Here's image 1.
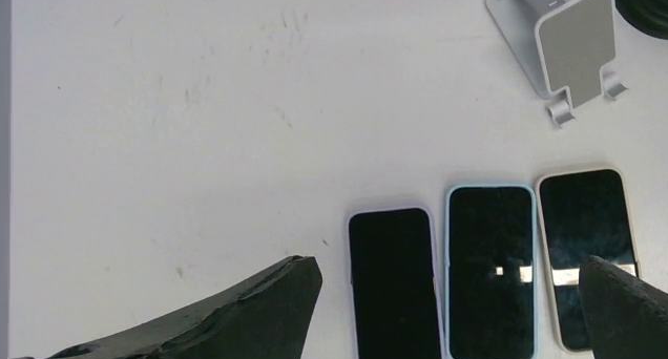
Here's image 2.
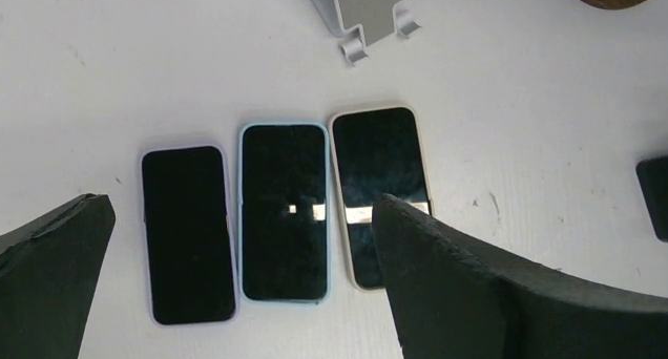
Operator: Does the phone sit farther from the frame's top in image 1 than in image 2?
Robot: yes
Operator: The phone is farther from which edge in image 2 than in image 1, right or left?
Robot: right
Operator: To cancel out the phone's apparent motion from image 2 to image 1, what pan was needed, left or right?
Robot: right
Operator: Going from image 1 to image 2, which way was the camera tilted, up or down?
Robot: down
